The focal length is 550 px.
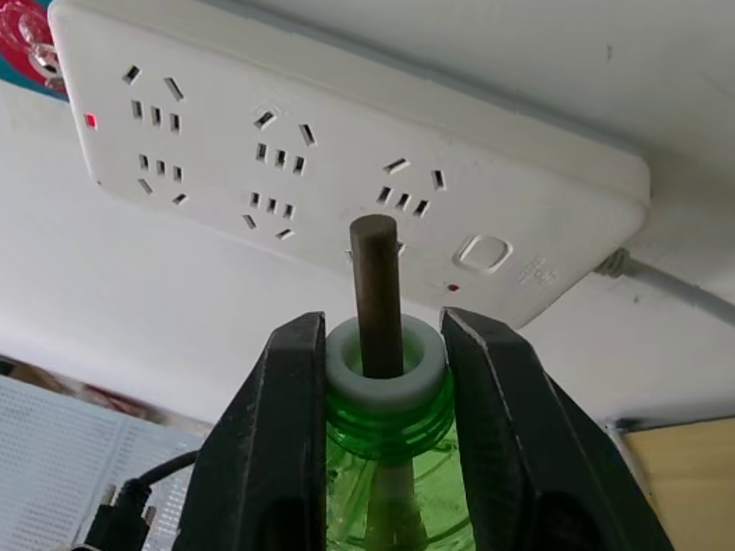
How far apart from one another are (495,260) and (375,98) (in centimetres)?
7.8

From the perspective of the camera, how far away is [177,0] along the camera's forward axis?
0.465 ft

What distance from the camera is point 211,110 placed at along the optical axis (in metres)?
0.159

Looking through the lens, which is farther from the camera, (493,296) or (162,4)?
(493,296)

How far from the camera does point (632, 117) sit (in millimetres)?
159

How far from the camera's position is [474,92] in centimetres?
15.6

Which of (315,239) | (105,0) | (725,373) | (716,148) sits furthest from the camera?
(725,373)

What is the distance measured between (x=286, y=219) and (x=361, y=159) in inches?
1.75

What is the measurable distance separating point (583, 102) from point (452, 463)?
11.3 centimetres

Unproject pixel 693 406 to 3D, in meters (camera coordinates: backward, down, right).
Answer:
(-0.353, 0.083, 0.206)

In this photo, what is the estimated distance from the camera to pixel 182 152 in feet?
0.577

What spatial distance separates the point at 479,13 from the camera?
141 mm

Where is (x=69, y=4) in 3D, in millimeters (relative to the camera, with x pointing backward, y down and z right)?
(-137, -71, -78)

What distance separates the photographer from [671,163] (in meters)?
0.170

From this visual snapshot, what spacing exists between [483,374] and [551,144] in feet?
0.318

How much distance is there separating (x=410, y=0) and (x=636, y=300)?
0.170m

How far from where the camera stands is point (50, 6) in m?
0.140

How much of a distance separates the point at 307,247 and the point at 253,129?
60mm

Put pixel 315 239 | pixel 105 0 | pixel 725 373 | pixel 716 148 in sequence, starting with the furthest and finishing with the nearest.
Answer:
pixel 725 373 > pixel 315 239 > pixel 716 148 > pixel 105 0

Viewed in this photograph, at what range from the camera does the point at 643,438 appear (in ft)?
1.270

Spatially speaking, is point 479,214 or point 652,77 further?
point 479,214

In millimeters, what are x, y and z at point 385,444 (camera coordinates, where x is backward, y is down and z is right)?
(-88, 27, 3)

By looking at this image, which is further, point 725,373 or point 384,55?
point 725,373
